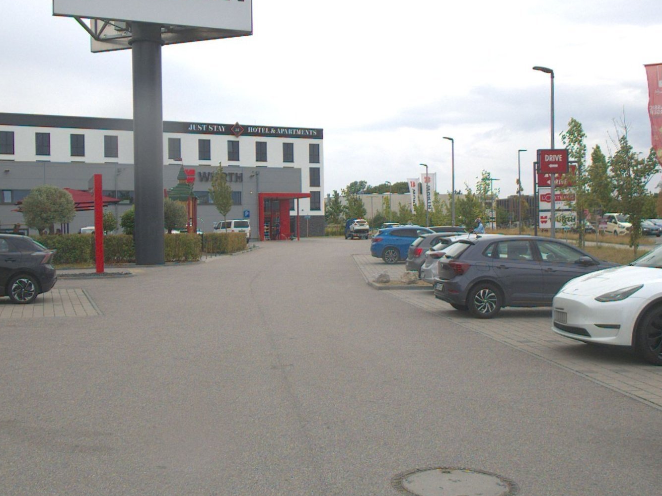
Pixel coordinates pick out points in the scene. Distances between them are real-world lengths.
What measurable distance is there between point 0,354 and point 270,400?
181 inches

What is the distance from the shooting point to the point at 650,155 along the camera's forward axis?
27.7 m

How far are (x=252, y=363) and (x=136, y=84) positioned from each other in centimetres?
2540

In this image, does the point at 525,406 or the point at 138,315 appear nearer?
the point at 525,406

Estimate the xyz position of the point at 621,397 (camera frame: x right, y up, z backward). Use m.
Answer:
(2.72, -1.33, -7.69)

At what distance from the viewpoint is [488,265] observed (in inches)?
581

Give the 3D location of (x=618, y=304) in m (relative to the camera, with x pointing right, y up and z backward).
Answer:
(3.40, -0.63, -9.66)

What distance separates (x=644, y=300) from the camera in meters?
9.51

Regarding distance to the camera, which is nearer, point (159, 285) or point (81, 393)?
point (81, 393)

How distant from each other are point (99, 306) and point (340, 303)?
520 cm

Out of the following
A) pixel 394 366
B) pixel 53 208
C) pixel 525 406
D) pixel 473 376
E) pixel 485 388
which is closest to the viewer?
pixel 525 406

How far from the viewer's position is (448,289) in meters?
14.9

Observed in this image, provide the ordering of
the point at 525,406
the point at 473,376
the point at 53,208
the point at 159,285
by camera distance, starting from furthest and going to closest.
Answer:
the point at 53,208
the point at 159,285
the point at 473,376
the point at 525,406

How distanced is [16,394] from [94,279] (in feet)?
60.8

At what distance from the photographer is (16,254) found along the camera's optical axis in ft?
56.8

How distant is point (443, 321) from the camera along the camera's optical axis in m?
14.1

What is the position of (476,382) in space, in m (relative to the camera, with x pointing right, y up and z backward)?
(1.49, -1.32, -8.38)

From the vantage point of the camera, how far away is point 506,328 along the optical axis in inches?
515

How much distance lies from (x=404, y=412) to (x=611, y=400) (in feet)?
6.64

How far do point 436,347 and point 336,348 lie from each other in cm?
134

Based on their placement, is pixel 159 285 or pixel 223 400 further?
pixel 159 285

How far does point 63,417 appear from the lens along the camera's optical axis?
6623 millimetres

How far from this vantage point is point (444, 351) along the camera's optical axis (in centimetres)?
1060
